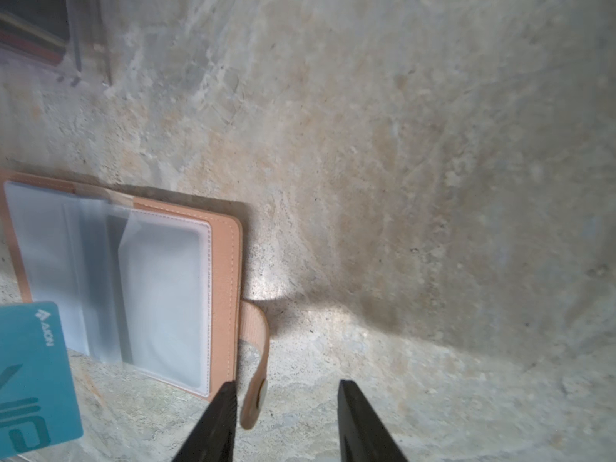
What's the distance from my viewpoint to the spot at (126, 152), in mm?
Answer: approx. 123 mm
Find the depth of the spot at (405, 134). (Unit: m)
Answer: approx. 0.097 m
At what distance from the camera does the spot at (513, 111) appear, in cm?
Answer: approx. 8.9 cm
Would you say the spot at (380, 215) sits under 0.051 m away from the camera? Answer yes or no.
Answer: no
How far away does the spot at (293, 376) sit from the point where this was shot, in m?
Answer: approx. 0.131 m
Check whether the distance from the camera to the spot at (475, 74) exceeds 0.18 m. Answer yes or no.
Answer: no
